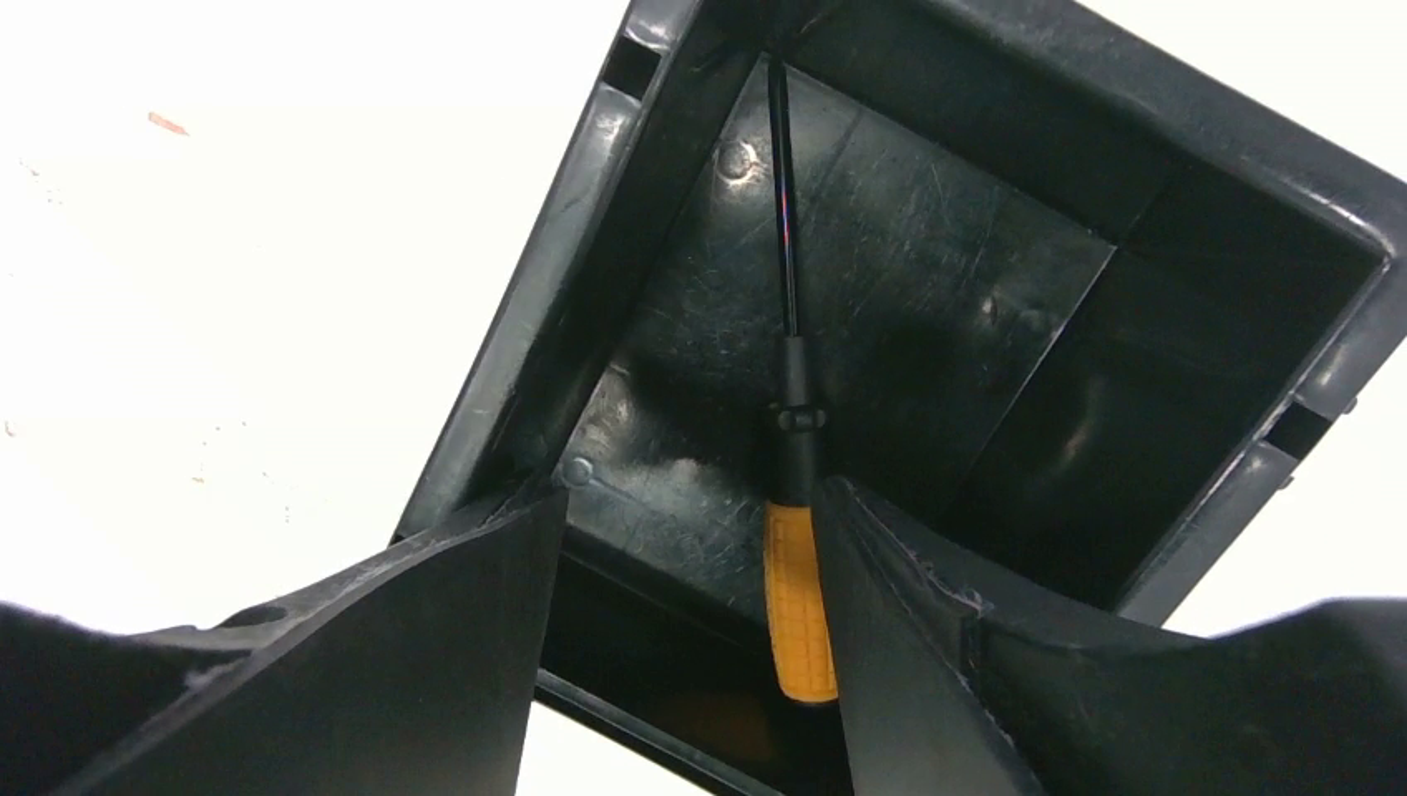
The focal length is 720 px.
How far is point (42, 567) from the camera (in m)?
0.227
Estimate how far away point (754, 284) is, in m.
0.180
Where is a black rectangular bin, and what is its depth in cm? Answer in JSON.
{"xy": [1105, 291], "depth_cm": 16.3}
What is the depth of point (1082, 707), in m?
0.050
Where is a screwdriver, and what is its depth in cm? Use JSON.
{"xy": [788, 538], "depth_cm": 17.5}
